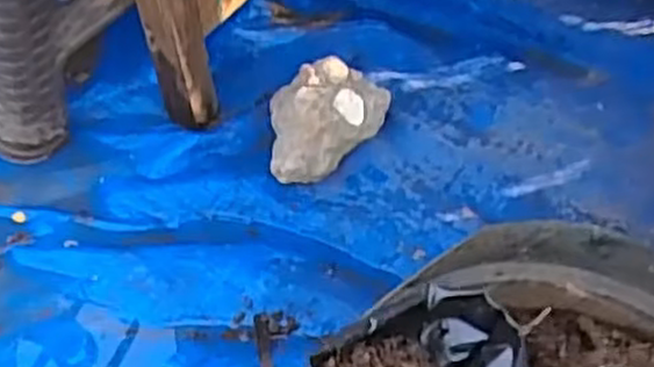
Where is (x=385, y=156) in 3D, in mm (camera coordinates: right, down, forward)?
(59, -28, 873)

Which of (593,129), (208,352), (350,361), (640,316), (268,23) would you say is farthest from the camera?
(268,23)

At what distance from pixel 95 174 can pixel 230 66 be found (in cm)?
19.2

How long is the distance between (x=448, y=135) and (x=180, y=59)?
0.288 metres

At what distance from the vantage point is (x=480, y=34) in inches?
38.58

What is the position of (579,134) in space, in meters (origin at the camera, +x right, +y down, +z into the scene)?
(0.265, -0.052, 0.906)

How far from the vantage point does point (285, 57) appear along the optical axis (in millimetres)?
941

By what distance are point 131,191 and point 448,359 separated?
0.458 metres

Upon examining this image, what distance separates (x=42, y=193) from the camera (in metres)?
0.843

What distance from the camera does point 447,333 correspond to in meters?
0.479

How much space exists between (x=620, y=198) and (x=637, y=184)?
2.7 centimetres

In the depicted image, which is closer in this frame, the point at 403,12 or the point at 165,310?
the point at 165,310

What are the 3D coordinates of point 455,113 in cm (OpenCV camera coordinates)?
(13.7, -7.5, 91.0)

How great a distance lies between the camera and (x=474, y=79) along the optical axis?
3.155ft

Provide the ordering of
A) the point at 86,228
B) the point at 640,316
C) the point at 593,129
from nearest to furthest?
the point at 640,316
the point at 86,228
the point at 593,129

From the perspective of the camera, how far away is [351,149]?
86.6 centimetres

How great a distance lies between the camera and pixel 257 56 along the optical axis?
938 millimetres

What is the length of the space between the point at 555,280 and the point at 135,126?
19.46 inches

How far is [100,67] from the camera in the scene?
94.3 cm

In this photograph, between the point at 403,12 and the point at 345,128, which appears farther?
the point at 403,12

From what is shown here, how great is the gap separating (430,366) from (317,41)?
545 millimetres

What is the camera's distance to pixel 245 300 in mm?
769
